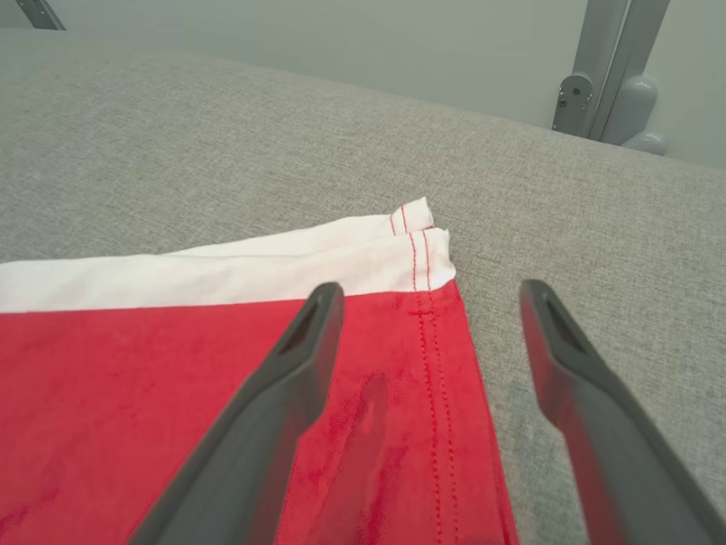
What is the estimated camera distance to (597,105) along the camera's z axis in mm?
456

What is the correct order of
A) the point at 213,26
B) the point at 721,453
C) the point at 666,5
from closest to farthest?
the point at 721,453
the point at 666,5
the point at 213,26

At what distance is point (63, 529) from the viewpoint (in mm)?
136

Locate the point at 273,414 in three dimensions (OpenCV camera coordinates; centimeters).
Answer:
(-1.5, 2.3, 7.6)

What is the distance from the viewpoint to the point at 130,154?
0.24 meters

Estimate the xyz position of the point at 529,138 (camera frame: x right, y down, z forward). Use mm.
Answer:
(86, -69, 220)

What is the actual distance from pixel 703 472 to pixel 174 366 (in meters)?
0.17

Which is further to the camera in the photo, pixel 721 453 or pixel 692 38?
pixel 692 38

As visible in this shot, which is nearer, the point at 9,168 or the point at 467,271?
the point at 467,271

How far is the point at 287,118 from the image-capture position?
0.25m

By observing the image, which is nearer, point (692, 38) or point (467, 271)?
point (467, 271)

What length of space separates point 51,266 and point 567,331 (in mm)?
207

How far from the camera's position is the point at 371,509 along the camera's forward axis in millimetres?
129

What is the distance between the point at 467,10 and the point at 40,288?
453 millimetres

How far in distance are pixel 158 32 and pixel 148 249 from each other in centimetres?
68.1

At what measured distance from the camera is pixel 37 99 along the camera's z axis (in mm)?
288

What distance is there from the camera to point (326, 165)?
0.22 m

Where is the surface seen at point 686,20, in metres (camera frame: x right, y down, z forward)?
(0.283, -0.222, 0.348)

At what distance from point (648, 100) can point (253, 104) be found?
15.70 inches

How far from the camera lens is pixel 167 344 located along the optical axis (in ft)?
0.56

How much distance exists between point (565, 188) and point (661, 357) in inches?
3.37

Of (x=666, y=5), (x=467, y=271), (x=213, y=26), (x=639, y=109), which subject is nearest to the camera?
(x=467, y=271)

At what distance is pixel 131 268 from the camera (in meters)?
0.19
